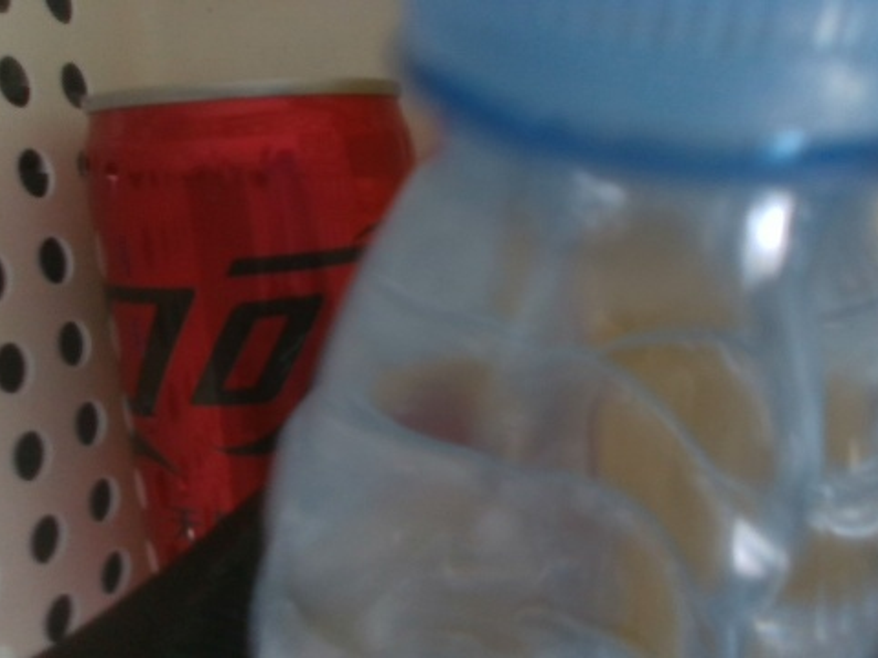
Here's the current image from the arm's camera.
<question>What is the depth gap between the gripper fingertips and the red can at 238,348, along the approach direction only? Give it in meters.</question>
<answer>0.056m ahead.</answer>
